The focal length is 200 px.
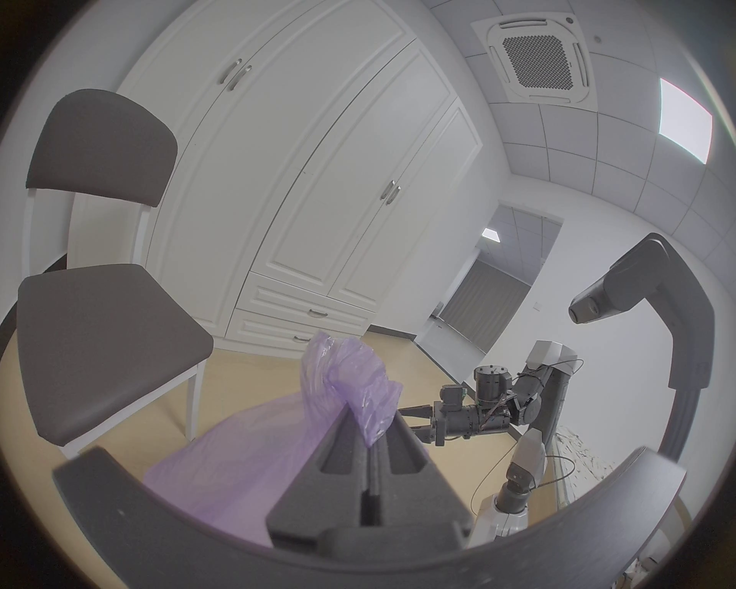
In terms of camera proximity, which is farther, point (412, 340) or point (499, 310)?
point (499, 310)

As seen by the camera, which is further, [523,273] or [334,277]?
[523,273]

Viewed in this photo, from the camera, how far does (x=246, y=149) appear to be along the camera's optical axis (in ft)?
1.673

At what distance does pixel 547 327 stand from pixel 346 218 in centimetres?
227.5

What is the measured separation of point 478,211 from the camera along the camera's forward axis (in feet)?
7.350

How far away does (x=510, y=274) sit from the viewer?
541.3 centimetres

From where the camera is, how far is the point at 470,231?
233.6 cm

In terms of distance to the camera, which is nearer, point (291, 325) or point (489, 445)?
point (291, 325)

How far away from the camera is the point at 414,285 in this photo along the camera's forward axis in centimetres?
225.2

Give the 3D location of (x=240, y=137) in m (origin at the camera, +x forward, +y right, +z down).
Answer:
(0.476, -0.422, -0.525)

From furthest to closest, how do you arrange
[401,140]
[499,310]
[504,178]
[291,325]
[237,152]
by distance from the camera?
1. [499,310]
2. [504,178]
3. [291,325]
4. [401,140]
5. [237,152]

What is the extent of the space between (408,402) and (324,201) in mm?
1390

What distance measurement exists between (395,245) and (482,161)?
1895mm

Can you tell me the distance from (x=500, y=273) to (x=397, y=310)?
5.110 m

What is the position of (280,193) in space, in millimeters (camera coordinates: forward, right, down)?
(654, -325, -378)

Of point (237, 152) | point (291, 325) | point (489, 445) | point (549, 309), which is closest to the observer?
point (237, 152)

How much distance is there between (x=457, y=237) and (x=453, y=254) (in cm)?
23.5

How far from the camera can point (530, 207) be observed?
2.007 metres

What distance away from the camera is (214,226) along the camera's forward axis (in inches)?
22.79

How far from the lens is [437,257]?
222.8cm

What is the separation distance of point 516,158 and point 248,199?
10.304 feet

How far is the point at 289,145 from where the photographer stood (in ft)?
1.888

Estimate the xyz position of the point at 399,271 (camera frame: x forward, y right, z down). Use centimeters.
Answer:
(119.5, 19.3, -14.7)
